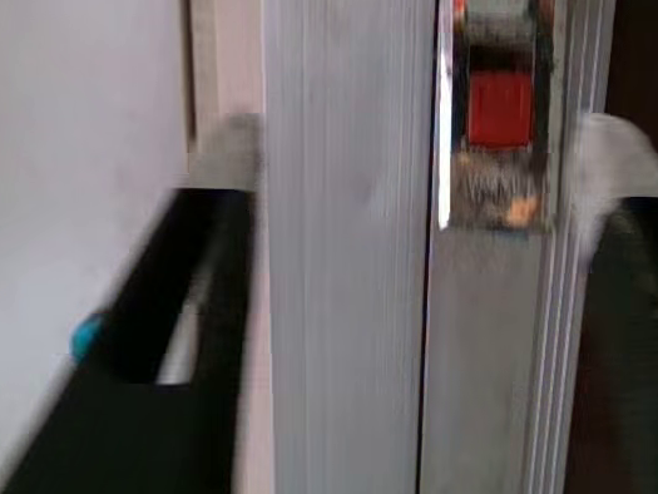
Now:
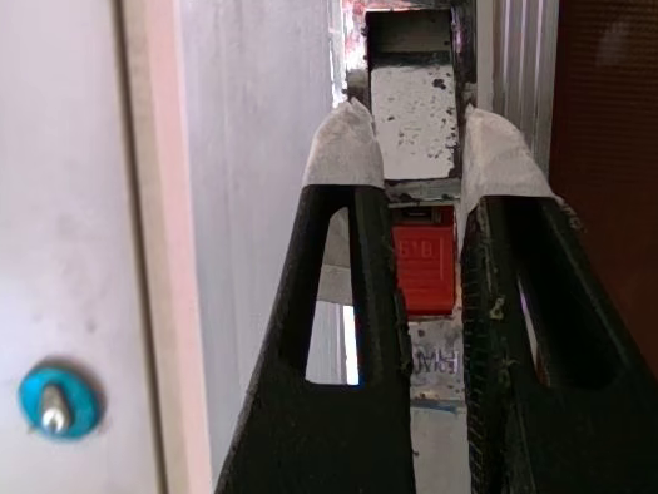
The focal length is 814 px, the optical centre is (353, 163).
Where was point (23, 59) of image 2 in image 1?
[90, 12]
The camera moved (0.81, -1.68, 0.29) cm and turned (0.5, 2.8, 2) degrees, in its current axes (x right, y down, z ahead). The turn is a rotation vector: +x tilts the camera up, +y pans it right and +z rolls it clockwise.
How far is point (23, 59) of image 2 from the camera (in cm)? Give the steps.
Match in image 1: (90, 12)
Lens distortion: small
Without the rotation = (90, 12) rotated by (-0.5, -2.8, -2) degrees = (41, 27)
Parallax in y = 27 - 59 = -32 px
Pixels from centre = 27 - 163 = -136 px
Depth = (focal length × move down - pixels from centre × move ahead) / parallax = (814 × (-1.68) - (-136) × 0.29) / (-32) = (-1367.52 - (-39.44)) / (-32) = -1328.08 / (-32) = 41.5 cm
